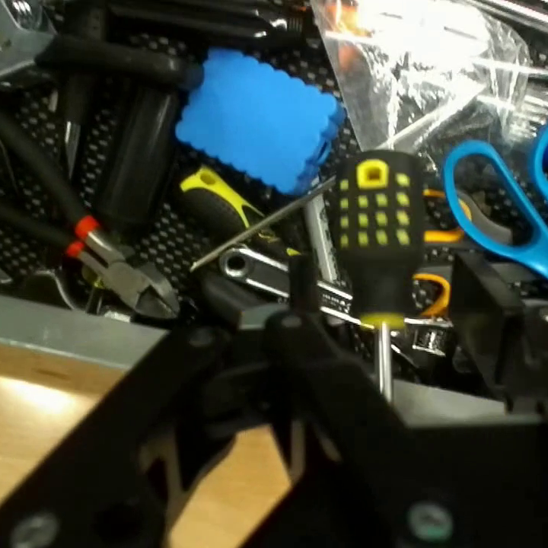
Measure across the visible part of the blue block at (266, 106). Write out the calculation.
True span ≈ 4.7 cm
Opposite edges: (235, 169), (283, 72)
Span in the image = √((283 − 235)² + (169 − 72)²) = 108 px
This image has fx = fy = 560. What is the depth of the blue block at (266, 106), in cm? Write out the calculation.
Depth = focal length × true span / span in the image = 560 × 4.7 / 108 = 24.4 cm
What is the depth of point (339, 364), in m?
0.104
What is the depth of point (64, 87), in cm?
26.2
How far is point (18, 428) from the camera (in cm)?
19.4
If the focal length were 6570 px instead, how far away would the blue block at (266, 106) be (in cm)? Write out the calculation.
Depth = focal length × true span / span in the image = 6570 × 4.7 / 108 = 285.9 cm
